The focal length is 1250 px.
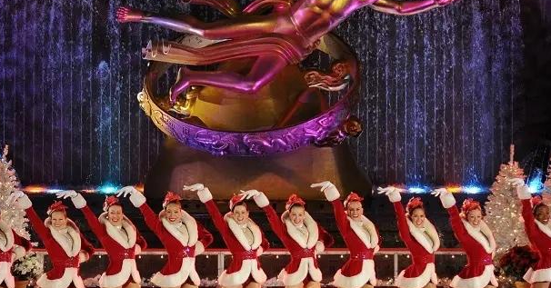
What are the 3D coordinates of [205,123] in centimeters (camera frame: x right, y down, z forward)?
(-93, -28, 1651)

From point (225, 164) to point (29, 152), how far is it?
3897 mm

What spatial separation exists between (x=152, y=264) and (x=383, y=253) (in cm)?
234

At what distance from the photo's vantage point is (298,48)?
1597 cm

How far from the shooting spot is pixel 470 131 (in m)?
19.0

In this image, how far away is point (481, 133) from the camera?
62.4ft

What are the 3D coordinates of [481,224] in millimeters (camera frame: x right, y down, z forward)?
(1735, 682, 10555)

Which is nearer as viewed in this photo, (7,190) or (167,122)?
(7,190)

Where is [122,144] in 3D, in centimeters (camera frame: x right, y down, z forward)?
(-234, 0, 1908)

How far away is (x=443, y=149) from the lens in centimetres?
1907

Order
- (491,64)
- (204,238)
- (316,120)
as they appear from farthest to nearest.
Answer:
(491,64) → (316,120) → (204,238)

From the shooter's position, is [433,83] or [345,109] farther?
[433,83]

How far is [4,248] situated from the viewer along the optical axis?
33.1 feet

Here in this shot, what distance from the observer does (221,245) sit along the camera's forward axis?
15.8m

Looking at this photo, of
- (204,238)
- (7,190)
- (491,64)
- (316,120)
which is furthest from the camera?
(491,64)

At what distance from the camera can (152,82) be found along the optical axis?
54.0 feet

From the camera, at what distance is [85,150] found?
19.0 m

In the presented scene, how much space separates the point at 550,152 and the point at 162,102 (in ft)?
19.4

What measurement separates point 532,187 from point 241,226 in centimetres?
866

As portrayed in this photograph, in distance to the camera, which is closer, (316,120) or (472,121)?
(316,120)

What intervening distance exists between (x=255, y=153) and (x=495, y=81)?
467 centimetres

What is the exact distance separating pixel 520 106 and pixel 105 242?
10.2 metres

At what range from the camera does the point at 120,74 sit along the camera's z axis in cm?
1896
